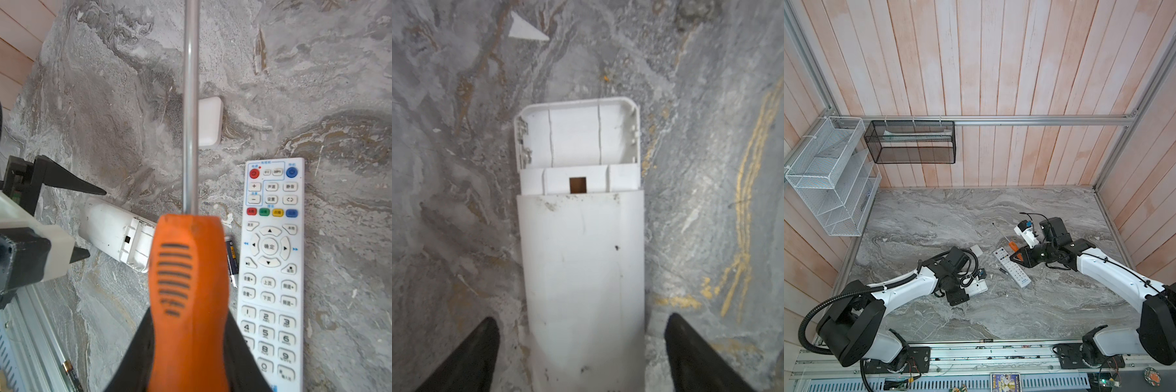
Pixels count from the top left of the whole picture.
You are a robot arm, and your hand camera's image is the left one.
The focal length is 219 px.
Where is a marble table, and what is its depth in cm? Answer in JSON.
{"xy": [377, 85], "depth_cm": 17.9}
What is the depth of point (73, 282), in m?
0.31
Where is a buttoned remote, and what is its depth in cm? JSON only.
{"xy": [271, 271], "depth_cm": 17.4}
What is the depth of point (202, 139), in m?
0.24
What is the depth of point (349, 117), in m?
0.18
